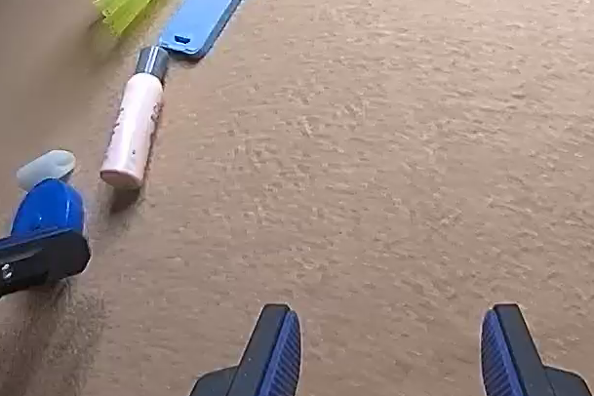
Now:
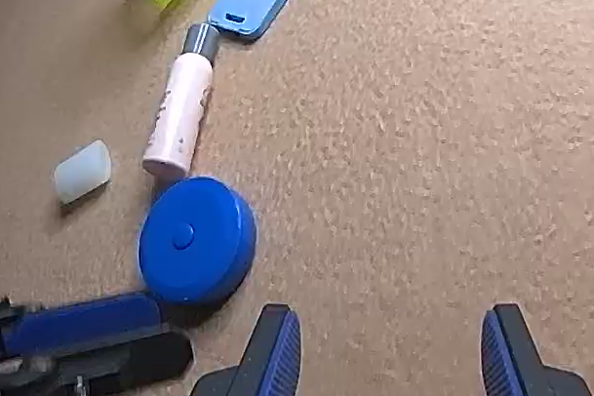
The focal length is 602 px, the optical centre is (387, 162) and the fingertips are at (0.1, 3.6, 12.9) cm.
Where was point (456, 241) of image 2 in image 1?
[371, 229]
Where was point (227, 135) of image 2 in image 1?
[174, 146]
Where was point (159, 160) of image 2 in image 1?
[115, 170]
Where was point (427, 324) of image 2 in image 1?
[346, 305]
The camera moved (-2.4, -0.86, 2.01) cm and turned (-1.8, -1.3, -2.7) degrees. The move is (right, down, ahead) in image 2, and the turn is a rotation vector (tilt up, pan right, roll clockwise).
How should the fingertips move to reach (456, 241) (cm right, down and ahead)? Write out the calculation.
In image 1: (371, 229)
Lens distortion: small
Corrected for the turn = (371, 229) rotated by (1.8, 1.3, 2.7) degrees = (382, 209)
Parallax in x = 382 - 456 = -74 px
Pixels from centre = 382 - 387 = -5 px
Depth = (focal length * move right - pixels from centre * move ahead) / parallax = (602 * (-2.4) - (-5) * 2.01) / (-74) = (-1444.8 - (-10.05)) / (-74) = -1434.75 / (-74) = 19.4 cm
Right of the camera = (x - centre x) * depth / focal length = (456 - 387) * 19.4 / 602 = 2.2 cm
Down from the camera = (y - centre y) * depth / focal length = (241 - 162) * 19.4 / 602 = 2.5 cm
From the fingertips = (right, down, depth) - fingertips = (2.2, 2.5, 19.4) - (0.1, 3.6, 12.9) = (2.1, -1.1, 6.5) cm
Between the fingers? no
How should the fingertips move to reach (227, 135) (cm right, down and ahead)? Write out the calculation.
In image 1: (174, 146)
Lens distortion: too large to triangulate
Depth by eye ≈ 24.6 cm
Right of the camera ≈ -6.7 cm
Down from the camera ≈ -1.1 cm
From the fingertips = (right, down, depth) - fingertips = (-6.7, -1.1, 24.6) - (0.1, 3.6, 12.9) = (-6.8, -4.7, 11.7) cm
Between the fingers? no
